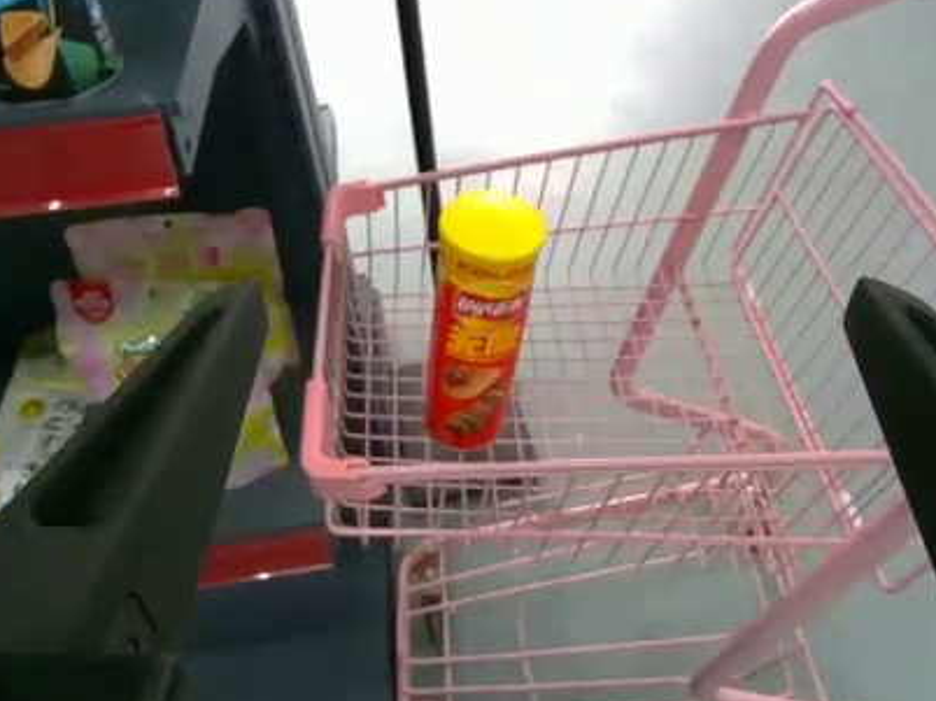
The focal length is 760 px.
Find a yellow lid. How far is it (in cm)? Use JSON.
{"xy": [494, 227], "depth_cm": 48.4}
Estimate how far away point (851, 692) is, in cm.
103.9
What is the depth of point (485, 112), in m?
2.03
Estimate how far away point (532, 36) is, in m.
2.26
